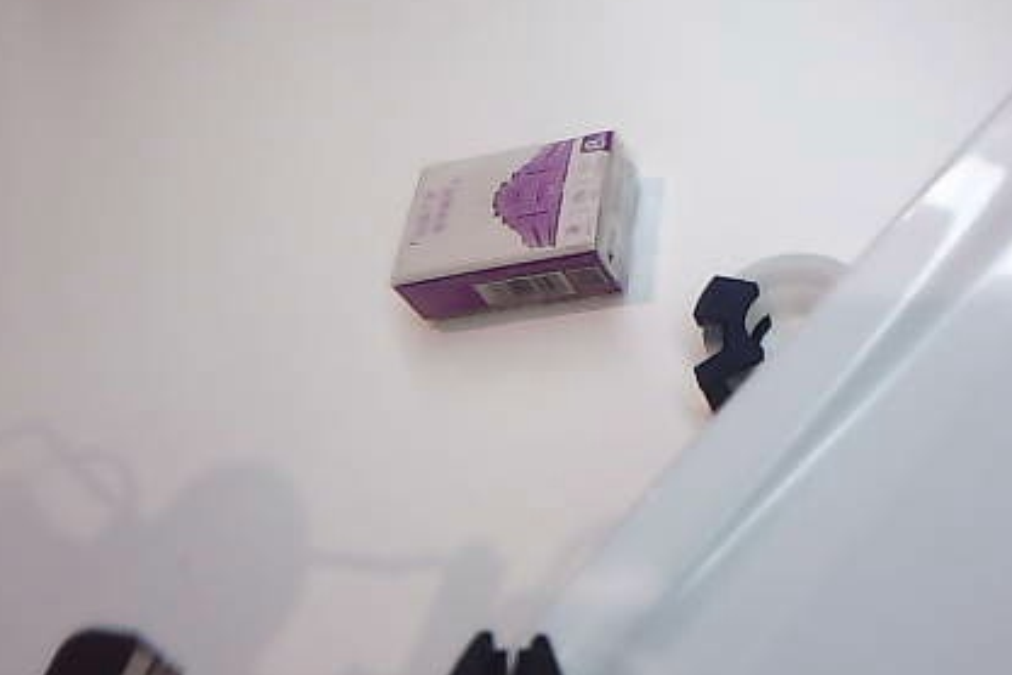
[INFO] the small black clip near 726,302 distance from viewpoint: 31.4 centimetres
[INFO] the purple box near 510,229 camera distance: 35.1 centimetres
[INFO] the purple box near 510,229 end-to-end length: 7.8 centimetres
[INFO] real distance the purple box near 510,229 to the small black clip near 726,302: 7.8 centimetres
